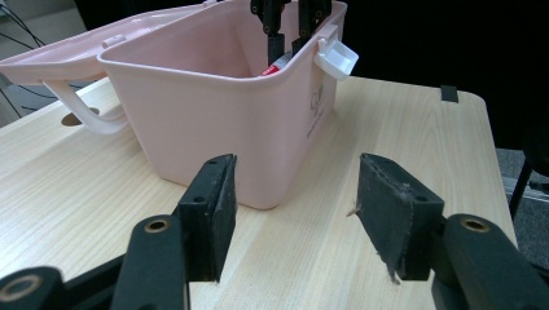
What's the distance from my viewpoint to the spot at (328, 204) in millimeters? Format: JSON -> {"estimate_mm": 255}
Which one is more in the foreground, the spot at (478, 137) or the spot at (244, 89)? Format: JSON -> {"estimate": "spot at (244, 89)"}
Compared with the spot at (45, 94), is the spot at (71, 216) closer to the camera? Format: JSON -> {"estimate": true}
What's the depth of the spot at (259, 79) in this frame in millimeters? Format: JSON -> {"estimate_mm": 166}
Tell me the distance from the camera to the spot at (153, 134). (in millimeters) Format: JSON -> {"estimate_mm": 243}
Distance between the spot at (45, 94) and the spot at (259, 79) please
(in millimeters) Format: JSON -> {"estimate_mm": 2043}
